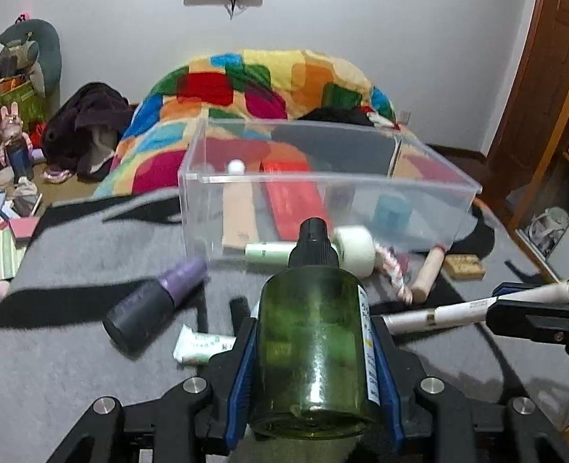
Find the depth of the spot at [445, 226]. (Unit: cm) Close to 26.8 cm.
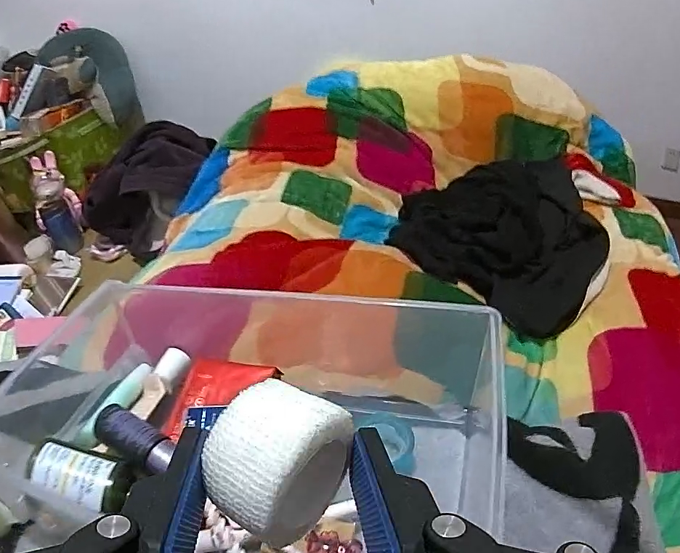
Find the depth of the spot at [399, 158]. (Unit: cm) Close to 74.8 cm.
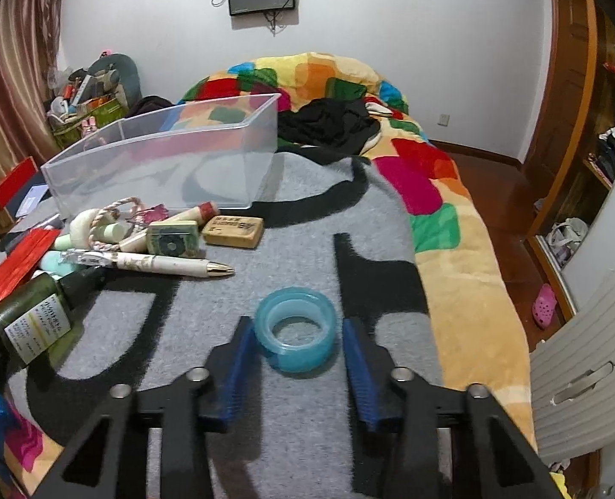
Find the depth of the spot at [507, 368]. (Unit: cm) Close to 21.3 cm.
